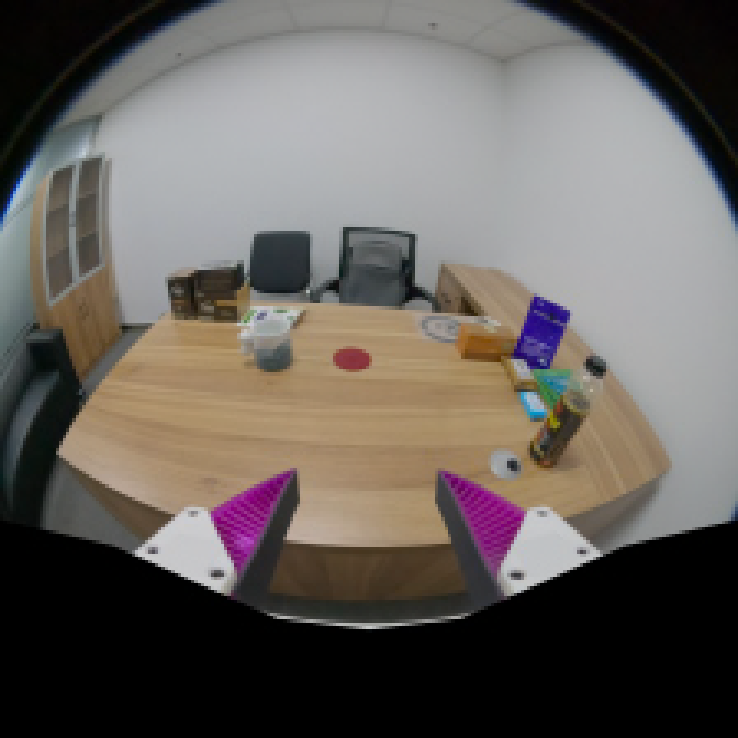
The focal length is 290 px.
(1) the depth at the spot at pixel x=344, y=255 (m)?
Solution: Roughly 1.50 meters.
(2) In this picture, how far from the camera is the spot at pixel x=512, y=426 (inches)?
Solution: Roughly 21 inches.
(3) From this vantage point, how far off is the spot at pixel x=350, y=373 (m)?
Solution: Roughly 0.64 meters.
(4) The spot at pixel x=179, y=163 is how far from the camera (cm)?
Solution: Roughly 132 centimeters.
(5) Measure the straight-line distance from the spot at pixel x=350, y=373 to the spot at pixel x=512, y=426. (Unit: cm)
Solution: Roughly 37 centimeters.
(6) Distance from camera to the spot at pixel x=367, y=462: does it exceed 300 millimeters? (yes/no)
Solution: Yes.
